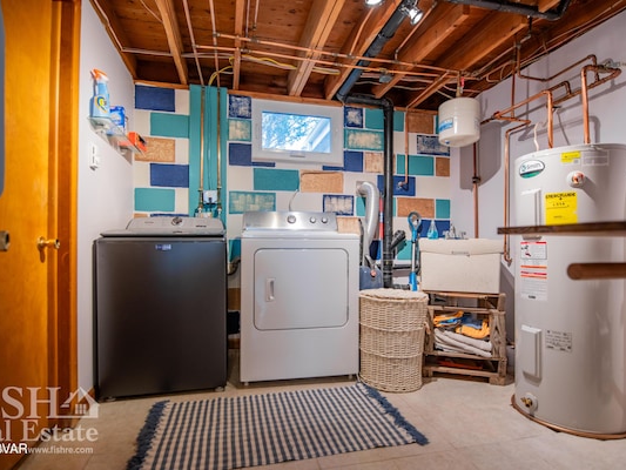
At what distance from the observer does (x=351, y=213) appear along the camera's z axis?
3.14m

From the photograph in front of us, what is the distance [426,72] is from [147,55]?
7.37 ft

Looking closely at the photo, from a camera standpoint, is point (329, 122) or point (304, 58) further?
point (329, 122)

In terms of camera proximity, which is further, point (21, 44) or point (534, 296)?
point (534, 296)

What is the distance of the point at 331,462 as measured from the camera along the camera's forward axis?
1453mm

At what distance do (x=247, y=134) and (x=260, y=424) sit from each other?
2.21 m

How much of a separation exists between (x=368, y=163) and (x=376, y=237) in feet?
2.28

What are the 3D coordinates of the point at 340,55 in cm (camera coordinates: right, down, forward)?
(18, -122, 233)

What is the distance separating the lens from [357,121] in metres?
3.19

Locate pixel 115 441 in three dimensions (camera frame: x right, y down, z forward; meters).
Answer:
(-0.91, 0.95, 1.59)

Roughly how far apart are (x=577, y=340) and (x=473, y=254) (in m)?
0.81

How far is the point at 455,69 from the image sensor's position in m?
2.64

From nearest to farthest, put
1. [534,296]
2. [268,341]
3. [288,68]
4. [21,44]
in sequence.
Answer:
[21,44]
[534,296]
[268,341]
[288,68]

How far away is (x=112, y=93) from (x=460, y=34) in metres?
2.42

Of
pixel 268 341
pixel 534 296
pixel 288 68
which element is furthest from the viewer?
pixel 288 68

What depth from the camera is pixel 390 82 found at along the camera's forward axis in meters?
2.82

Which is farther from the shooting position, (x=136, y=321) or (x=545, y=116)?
(x=545, y=116)

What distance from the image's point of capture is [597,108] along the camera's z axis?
2.10m

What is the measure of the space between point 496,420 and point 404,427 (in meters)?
0.52

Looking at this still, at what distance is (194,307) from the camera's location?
80.5 inches

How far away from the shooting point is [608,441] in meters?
1.61

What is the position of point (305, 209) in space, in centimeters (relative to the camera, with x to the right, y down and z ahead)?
(-6, -22, 304)

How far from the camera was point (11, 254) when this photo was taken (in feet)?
4.32
